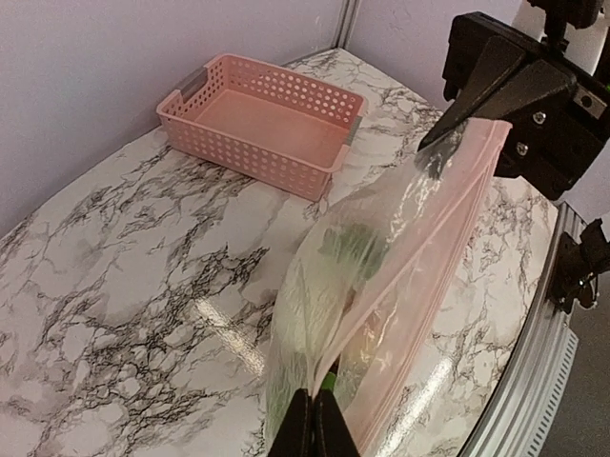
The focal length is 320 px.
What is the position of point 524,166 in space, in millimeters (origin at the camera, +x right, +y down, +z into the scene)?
(113, -36, 142)

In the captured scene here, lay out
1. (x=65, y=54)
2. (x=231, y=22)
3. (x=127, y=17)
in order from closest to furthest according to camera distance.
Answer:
(x=65, y=54), (x=127, y=17), (x=231, y=22)

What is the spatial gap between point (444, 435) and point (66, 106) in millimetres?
704

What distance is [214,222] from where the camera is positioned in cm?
44.2

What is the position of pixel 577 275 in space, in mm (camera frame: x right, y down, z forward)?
(506, 78, 464)

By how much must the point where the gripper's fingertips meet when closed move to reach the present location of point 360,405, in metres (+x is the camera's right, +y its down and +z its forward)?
(0.016, 0.004, 0.004)

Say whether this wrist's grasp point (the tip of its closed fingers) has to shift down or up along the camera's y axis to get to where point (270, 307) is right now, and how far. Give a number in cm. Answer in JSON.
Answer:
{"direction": "down", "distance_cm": 3.9}

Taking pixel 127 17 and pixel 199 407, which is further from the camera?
pixel 127 17

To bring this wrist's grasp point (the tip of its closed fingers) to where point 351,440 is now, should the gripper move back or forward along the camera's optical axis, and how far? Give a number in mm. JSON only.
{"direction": "back", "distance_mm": 29}

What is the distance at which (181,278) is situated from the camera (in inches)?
15.44

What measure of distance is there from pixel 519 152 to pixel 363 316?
116 mm

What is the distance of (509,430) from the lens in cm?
34.5

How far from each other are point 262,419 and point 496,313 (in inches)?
14.83

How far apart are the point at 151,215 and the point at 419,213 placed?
1.382ft

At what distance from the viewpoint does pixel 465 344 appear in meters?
0.41

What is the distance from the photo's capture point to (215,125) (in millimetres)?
536

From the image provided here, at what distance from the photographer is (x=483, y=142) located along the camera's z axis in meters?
0.10

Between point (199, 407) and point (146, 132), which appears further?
point (146, 132)

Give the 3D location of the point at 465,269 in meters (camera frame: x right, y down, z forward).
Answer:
(0.246, 0.056, 0.471)

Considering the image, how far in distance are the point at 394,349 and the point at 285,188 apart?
399 millimetres

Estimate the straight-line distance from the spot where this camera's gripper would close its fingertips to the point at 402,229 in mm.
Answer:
65

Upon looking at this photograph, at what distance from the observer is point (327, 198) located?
495 millimetres

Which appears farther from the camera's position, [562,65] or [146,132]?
[146,132]

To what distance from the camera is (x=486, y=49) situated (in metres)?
0.12

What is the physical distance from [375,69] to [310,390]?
2.664 ft

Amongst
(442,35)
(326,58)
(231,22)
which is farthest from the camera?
(326,58)

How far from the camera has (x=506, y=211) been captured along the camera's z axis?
1.838 feet
